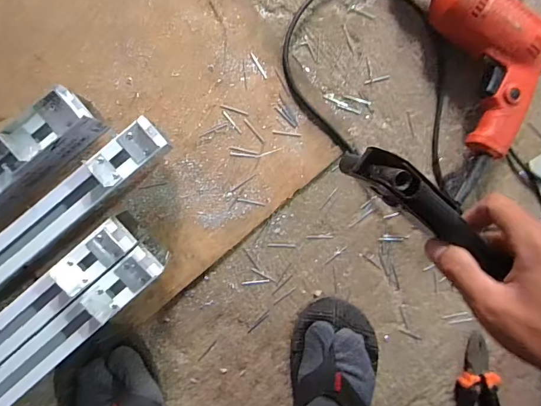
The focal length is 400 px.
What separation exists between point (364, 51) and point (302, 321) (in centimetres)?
34.2

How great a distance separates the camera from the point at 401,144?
0.52 meters

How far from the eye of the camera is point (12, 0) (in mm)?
417

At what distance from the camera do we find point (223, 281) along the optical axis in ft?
1.63

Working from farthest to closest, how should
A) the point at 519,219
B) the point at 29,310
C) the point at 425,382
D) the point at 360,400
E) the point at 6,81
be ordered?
the point at 425,382 > the point at 360,400 > the point at 6,81 > the point at 29,310 > the point at 519,219

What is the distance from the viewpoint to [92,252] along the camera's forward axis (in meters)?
0.36

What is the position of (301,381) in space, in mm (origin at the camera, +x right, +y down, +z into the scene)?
(36, 214, 487)

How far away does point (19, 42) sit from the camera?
1.391 feet

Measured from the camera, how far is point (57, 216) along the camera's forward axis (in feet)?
1.20

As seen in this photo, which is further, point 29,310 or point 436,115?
point 436,115

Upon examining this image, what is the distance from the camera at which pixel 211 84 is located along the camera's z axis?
0.47 m

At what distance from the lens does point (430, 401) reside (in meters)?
0.55

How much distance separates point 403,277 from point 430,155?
6.34 inches

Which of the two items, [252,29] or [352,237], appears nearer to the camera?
[252,29]

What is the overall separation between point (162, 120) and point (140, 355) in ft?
0.93

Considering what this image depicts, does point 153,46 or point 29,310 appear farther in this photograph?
point 153,46

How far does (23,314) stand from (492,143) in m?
0.53

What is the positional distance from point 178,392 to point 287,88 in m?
0.40

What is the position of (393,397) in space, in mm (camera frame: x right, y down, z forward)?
(162, 258, 543)

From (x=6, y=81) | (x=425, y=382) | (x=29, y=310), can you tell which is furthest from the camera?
(x=425, y=382)

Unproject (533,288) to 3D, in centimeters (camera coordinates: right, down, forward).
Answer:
(16.3, 5.3, 25.8)

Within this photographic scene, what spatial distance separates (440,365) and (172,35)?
0.54 m

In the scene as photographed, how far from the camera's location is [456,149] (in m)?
0.53
